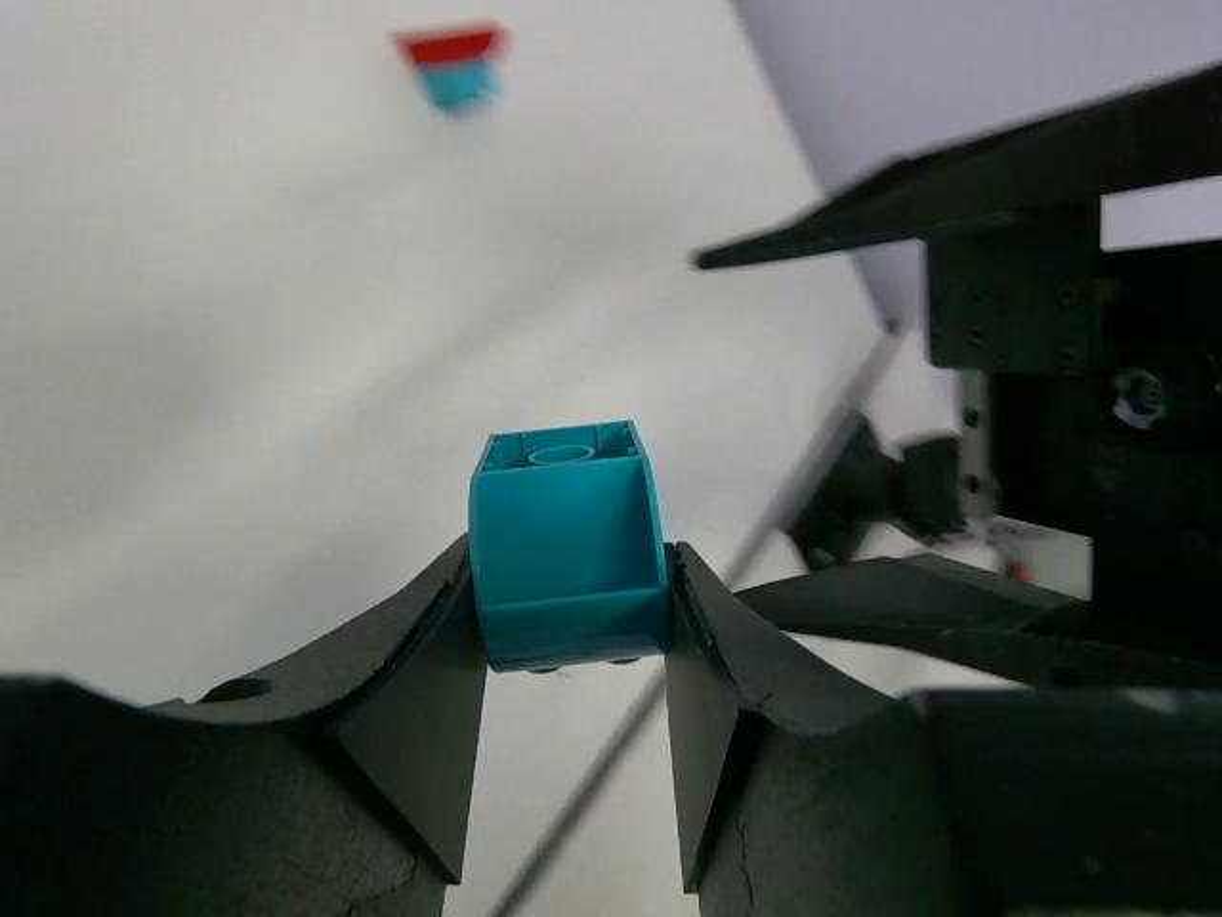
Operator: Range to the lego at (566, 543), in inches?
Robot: 5.1 inches
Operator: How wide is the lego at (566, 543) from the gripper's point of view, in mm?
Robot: 33 millimetres
